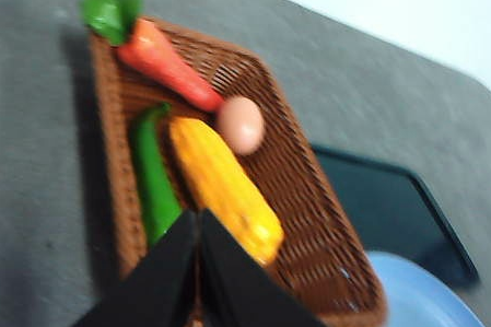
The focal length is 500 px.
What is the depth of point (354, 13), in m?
0.945
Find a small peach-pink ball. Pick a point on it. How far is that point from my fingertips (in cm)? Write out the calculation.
Where the fingertips would meet: pixel (201, 222), depth ≈ 12.3 cm
Small peach-pink ball: pixel (240, 125), depth ≈ 44.3 cm
Ahead = object depth - fingertip depth = 44.3 - 12.3 = 32.0 cm
Right of the fingertips ≈ 3.7 cm
Down from the fingertips ≈ -1.0 cm
Straight-line distance = sqrt(ahead^2 + right^2 + down^2) = sqrt(32.0^2 + 3.7^2 + (-1.0)^2) = 32.2 cm
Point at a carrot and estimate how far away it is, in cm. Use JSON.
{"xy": [167, 63], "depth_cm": 43.1}
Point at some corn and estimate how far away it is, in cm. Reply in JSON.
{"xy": [228, 190], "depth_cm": 35.8}
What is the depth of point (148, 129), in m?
0.388
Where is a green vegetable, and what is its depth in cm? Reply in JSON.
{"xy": [152, 180], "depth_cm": 34.5}
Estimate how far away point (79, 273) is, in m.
0.319
